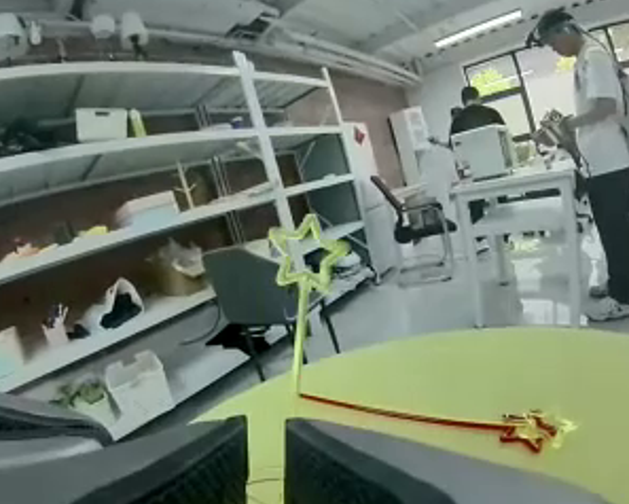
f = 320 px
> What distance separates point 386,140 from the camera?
5.31 meters
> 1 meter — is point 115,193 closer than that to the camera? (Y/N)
N
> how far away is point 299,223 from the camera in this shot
3.38 meters
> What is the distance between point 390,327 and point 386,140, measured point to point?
3.91 meters
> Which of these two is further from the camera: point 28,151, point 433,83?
Point 433,83
